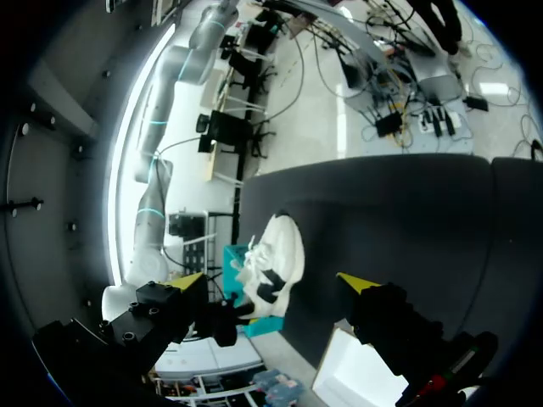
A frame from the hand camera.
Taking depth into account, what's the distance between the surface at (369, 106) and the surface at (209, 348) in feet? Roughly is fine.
13 feet.
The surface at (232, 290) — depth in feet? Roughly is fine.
3 feet.
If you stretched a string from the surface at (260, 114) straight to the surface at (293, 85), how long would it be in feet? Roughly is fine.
3 feet.
